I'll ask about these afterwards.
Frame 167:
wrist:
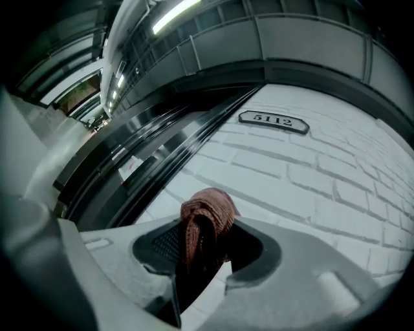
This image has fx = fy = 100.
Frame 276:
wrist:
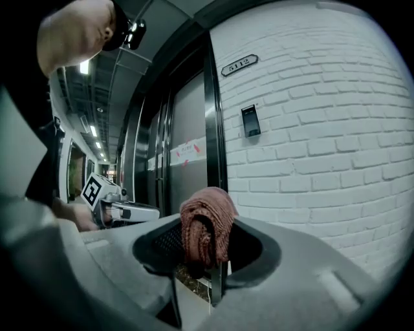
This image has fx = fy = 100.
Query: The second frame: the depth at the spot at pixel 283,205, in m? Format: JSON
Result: {"result_m": 0.318}
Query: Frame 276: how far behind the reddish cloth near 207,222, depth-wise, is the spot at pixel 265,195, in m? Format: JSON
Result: {"result_m": 0.299}
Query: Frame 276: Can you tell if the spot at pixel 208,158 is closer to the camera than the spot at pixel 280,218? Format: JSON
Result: {"result": false}
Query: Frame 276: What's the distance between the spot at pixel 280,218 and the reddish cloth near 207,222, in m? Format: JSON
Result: {"result_m": 0.424}
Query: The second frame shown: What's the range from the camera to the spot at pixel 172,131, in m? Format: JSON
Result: {"result_m": 1.239}
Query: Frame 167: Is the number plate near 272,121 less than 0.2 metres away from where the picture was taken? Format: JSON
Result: {"result": false}
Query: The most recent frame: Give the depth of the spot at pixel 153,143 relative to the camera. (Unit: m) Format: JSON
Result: {"result_m": 1.646}
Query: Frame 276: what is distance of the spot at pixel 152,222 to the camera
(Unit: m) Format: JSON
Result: {"result_m": 0.068}
